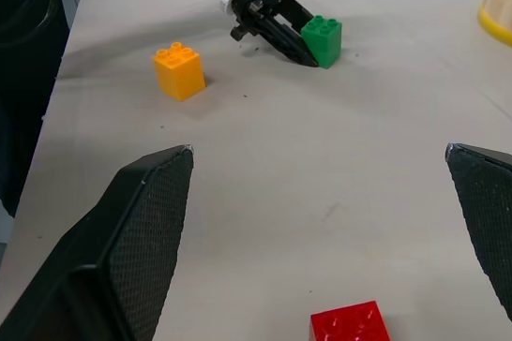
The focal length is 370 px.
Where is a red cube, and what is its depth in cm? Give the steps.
Position in the image: (359, 322)
Opposite edges: (310, 321), (383, 321)
Size in the image = 383 - 310 = 73 px
True size ≈ 3.1 cm
Distance = focal length · true size / size in the image = 370 · 3.1 / 73 = 15.7 cm
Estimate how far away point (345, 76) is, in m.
0.35
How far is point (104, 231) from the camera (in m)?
0.06
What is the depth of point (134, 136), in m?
0.29
